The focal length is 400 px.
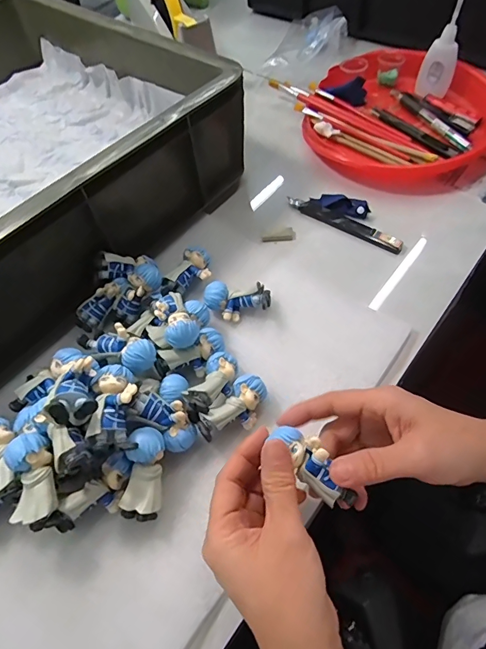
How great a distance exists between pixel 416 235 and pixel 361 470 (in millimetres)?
281

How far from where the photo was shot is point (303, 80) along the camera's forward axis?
2.020 feet

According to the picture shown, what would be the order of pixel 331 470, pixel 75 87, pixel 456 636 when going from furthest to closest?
pixel 75 87 > pixel 456 636 > pixel 331 470

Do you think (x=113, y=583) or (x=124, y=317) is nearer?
(x=113, y=583)

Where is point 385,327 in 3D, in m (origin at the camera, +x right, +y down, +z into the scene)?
(0.134, 0.003, 0.367)

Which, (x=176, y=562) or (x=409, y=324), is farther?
(x=409, y=324)

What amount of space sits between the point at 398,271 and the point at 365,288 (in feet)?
0.131

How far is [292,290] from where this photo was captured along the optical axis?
39.9cm

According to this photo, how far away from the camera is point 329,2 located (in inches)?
24.46

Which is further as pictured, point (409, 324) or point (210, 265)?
point (210, 265)

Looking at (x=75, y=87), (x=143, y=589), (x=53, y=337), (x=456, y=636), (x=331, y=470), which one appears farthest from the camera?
(x=75, y=87)

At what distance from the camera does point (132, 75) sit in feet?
1.650

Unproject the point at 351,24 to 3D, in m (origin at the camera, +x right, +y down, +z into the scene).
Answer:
(0.174, -0.477, 0.629)

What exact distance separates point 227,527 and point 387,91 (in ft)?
1.939

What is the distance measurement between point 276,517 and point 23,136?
52.8 centimetres

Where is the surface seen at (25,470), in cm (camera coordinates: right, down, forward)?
(-14.6, 9.9, 28.1)

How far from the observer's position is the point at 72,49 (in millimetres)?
551

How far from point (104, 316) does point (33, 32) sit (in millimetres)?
473

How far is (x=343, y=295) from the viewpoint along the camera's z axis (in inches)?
15.60

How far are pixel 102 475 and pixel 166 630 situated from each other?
0.110 metres

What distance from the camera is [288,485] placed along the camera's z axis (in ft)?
0.758

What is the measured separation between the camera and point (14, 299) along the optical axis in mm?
422

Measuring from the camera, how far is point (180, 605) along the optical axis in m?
0.274
